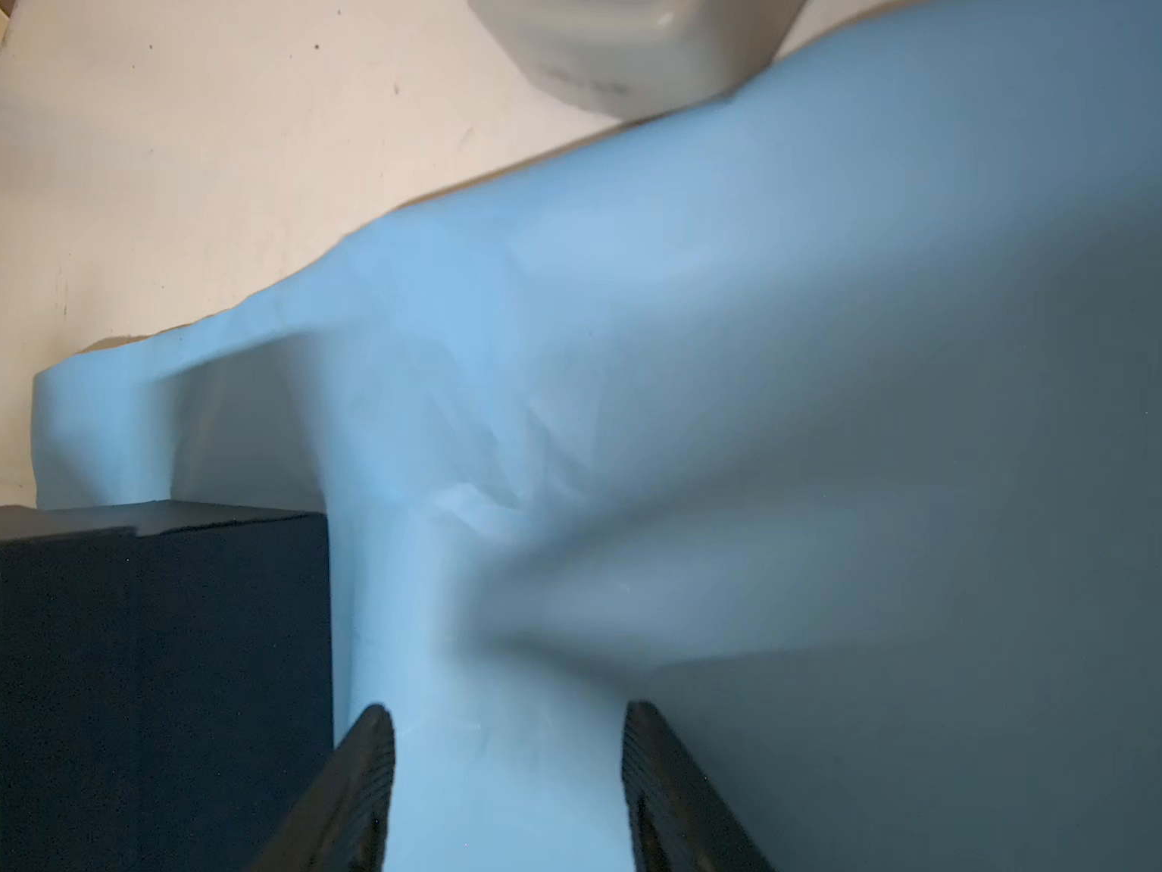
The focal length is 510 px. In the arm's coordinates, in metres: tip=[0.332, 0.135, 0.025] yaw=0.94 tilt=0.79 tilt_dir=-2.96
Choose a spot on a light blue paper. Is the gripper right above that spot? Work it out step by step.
Light blue paper: pixel (743, 418)
Spot straight below the gripper: (543, 704)
Error right in the picture ≈ 0.040 m
Error up in the picture ≈ 0.053 m
Picture right, in the arm's axes = (cos(yaw), sin(yaw)) = (cos(0.94), sin(0.94)) = (0.590, 0.808)
Picture up, in the arm's axes = (-sin(yaw), cos(yaw)) = (-0.808, 0.590)
Move = error right * picture right + error up * picture up = 0.040 * (0.590, 0.808) + 0.053 * (-0.808, 0.590) = (-0.019, 0.064) m
Target = tip + move = (0.332, 0.135) + (-0.019, 0.064) = (0.313, 0.199) m
Length of the move = sqrt((-0.019)^2 + 0.064^2) = 0.067 m
Lined up (within 0.02 m)? 0.067 >= 0.02, so no
